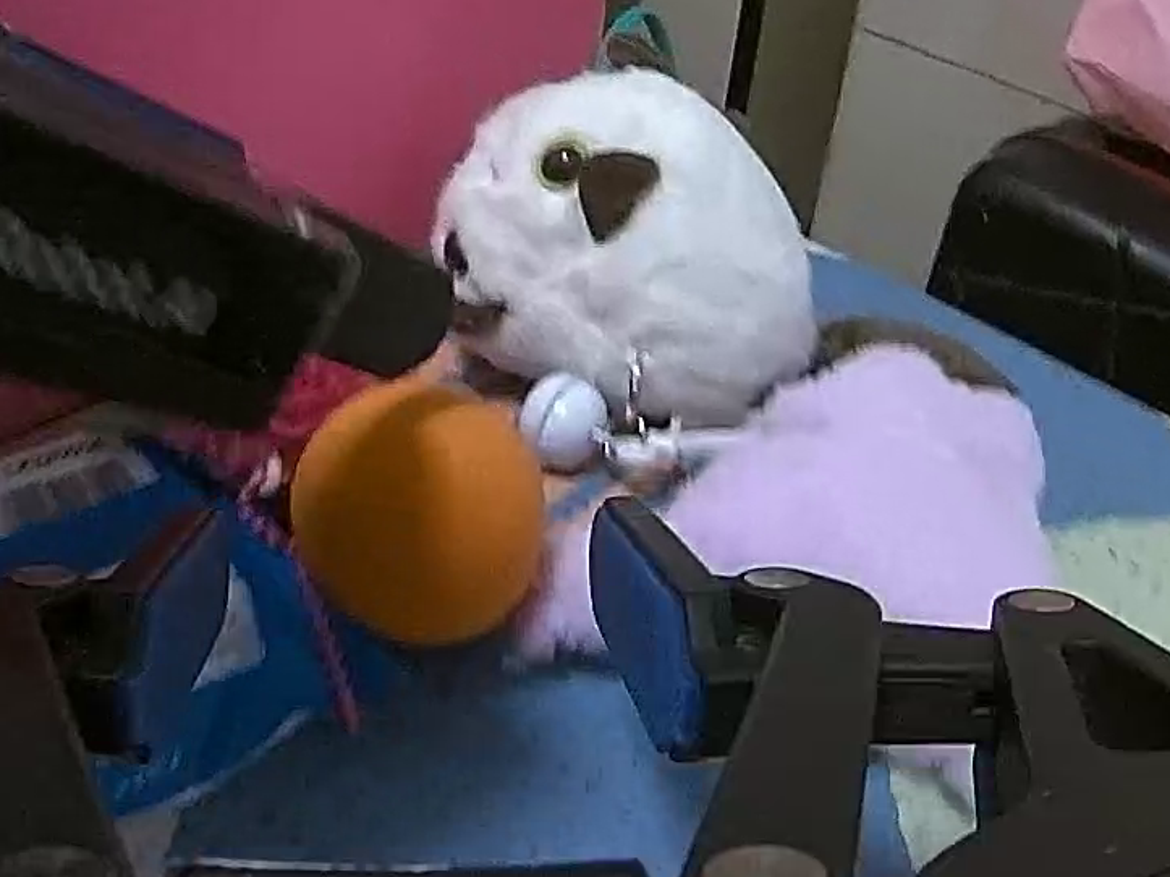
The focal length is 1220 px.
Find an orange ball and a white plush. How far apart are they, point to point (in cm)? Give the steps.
Orange ball: at (418, 513), depth ≈ 17.9 cm
White plush: at (636, 254), depth ≈ 24.0 cm
Offset across the image ≈ 5.9 cm
Depth offset = 24.0 − 17.9 = 6.1 cm
Total distance = √(offset across the image² + depth offset²) = √(5.9² + 6.1²) = 8.5 cm
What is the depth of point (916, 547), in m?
0.19
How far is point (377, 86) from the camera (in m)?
0.28
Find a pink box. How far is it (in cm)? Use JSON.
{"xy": [264, 12], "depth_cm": 24.7}
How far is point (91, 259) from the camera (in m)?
0.09
